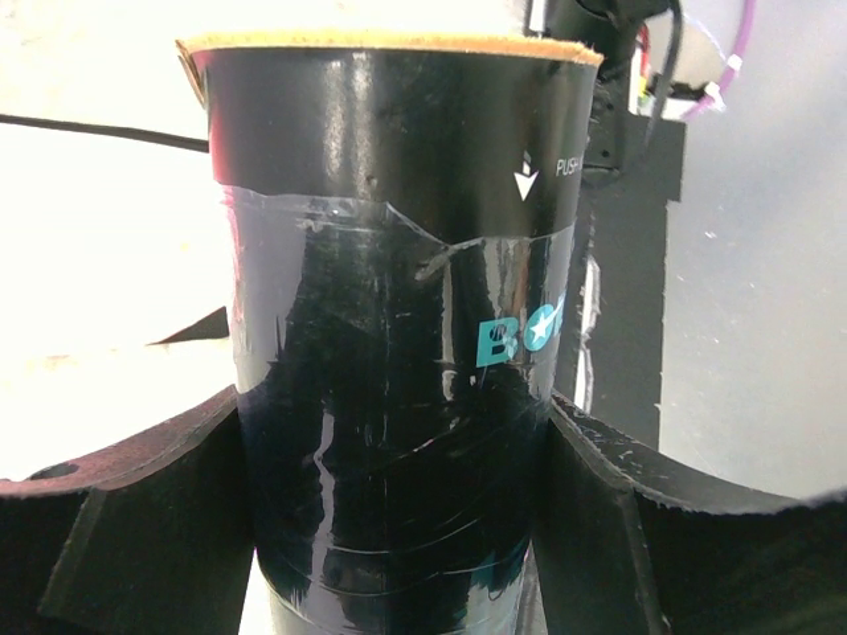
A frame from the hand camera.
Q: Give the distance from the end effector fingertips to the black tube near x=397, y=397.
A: 0.070 m
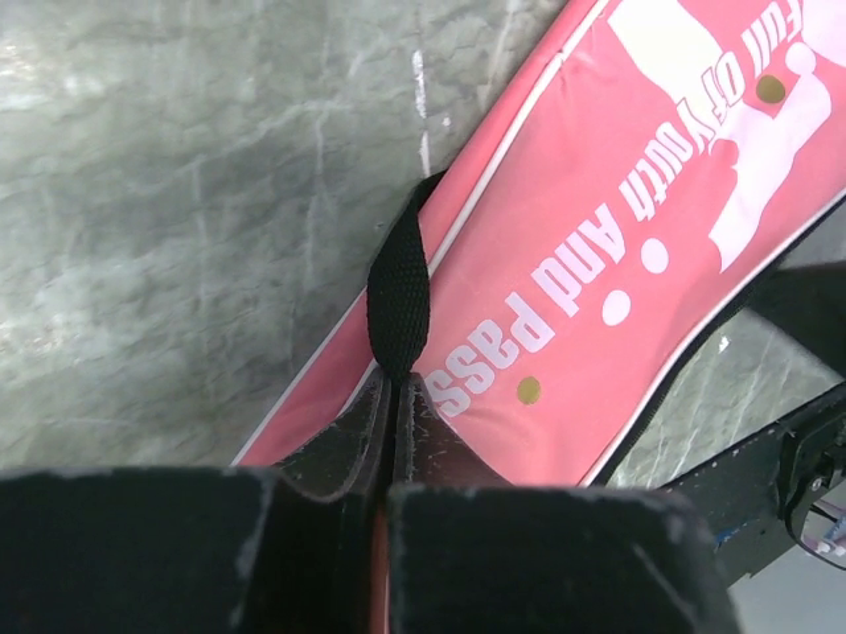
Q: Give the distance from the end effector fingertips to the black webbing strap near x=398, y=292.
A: 0.027 m
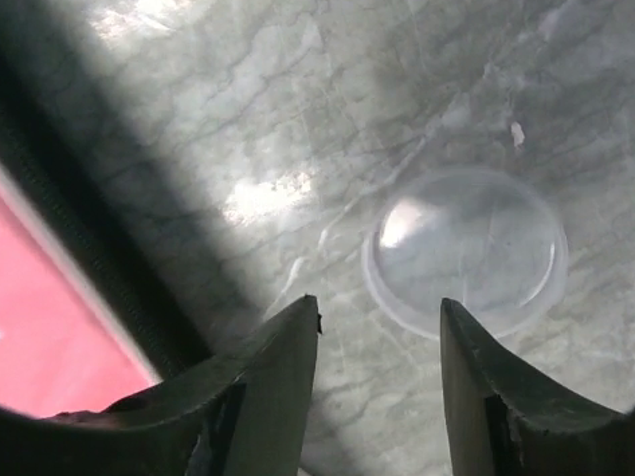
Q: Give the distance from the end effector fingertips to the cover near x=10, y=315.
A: 0.109 m
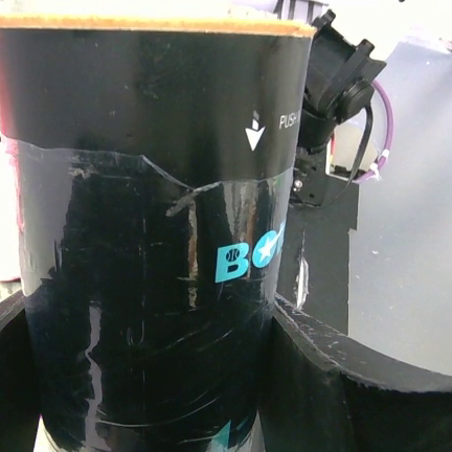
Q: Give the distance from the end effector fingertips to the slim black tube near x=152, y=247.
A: 0.078 m
